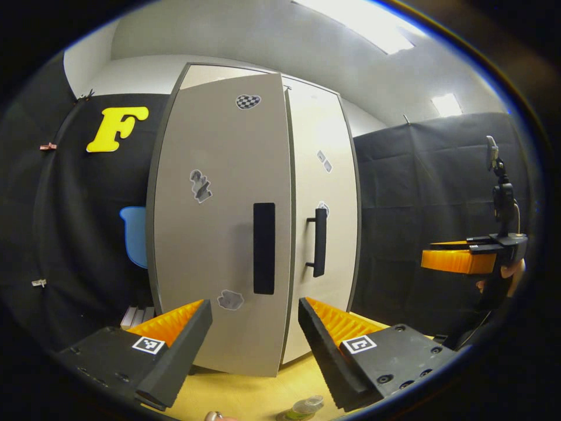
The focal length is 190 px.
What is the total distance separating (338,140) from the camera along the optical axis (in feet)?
1.711

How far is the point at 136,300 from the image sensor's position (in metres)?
0.594

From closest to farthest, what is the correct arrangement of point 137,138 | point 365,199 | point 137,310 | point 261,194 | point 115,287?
1. point 261,194
2. point 137,310
3. point 115,287
4. point 137,138
5. point 365,199

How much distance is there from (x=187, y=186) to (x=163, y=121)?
0.216 metres

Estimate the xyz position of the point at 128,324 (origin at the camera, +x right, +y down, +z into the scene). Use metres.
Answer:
(-0.420, 0.382, 0.300)

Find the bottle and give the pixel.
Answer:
(303,407)

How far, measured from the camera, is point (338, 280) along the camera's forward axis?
48.2 cm

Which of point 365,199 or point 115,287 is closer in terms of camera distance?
point 115,287

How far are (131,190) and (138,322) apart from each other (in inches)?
24.56

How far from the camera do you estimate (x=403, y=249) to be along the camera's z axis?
3.050 feet

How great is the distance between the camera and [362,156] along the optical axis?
117.4cm

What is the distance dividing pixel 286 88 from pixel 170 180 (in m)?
0.463

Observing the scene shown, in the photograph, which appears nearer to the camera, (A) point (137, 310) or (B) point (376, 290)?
(A) point (137, 310)

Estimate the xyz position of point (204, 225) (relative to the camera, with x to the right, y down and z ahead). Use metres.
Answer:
(-0.132, 0.031, 0.307)

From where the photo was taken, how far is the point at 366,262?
1.125 metres

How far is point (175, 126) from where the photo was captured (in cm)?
32.7

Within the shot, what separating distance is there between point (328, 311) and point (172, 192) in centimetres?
33.8

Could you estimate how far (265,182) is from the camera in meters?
0.307

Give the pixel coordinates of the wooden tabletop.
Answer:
(243,392)
